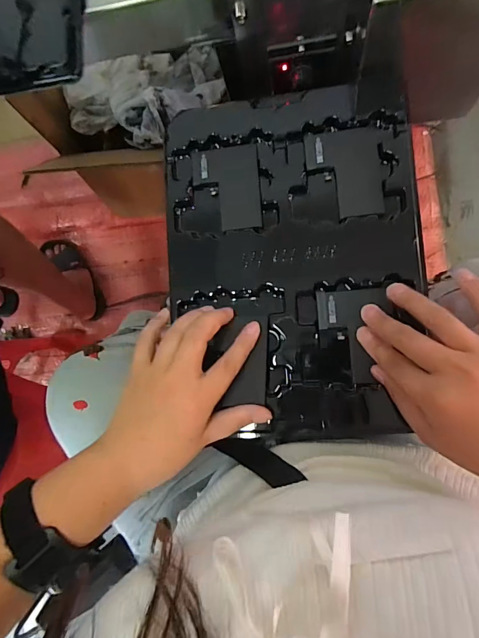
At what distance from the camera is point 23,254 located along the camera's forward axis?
0.910m

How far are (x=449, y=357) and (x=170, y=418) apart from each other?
0.635 feet

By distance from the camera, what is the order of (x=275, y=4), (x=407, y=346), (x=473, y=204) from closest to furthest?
(x=407, y=346), (x=275, y=4), (x=473, y=204)

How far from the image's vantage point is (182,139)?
0.354m

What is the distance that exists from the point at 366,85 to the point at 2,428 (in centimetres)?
65.3

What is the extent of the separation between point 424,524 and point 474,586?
0.031 meters

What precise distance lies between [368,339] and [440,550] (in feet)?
0.579

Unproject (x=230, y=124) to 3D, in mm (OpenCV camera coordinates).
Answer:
(-8, -172, 347)

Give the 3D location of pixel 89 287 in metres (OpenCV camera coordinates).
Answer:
(-0.423, -0.090, 1.109)

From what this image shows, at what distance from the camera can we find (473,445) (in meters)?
0.248

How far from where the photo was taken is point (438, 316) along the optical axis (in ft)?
0.882

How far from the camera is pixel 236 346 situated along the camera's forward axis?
1.040ft

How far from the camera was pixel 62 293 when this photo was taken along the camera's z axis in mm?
1034

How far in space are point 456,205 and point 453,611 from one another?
1.048 m

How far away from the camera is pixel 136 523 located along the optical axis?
16.79 inches

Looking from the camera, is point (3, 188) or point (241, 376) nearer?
point (241, 376)

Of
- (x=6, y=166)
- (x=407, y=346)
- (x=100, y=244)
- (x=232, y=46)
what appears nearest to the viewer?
(x=407, y=346)

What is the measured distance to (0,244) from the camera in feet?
2.757

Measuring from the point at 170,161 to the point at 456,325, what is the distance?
272mm

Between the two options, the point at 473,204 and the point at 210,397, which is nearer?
the point at 210,397

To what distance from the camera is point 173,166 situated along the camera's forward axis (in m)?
0.358

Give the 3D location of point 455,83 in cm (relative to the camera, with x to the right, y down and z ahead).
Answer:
(35.1, -38.3, 63.7)

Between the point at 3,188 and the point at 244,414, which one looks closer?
the point at 244,414
